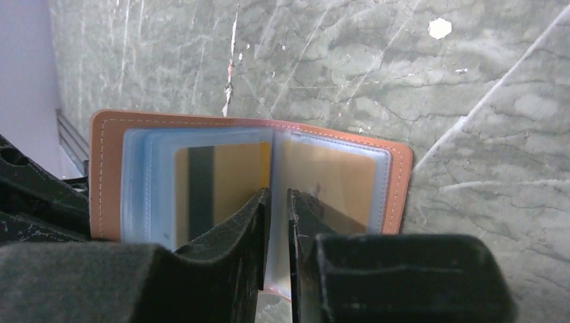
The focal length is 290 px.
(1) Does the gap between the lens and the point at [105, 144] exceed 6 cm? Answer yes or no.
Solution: Yes
